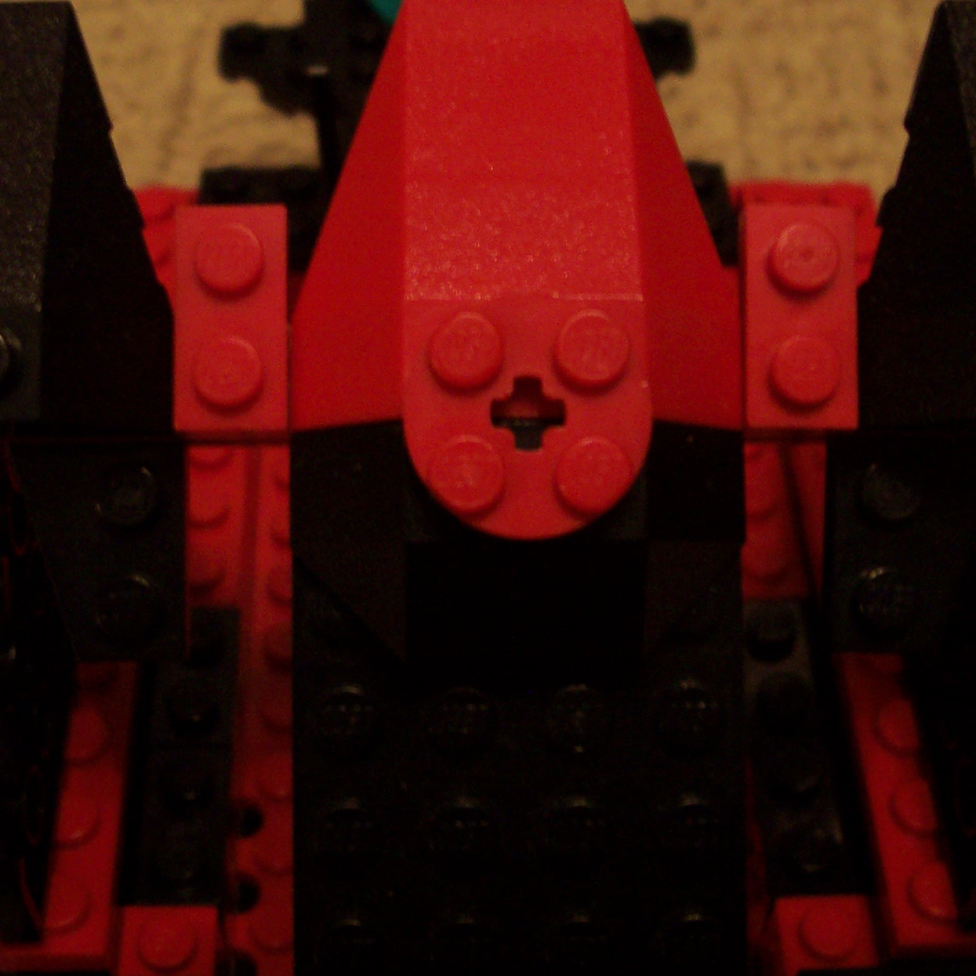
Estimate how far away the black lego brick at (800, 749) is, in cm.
16.2
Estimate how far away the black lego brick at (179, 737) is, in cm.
16.2
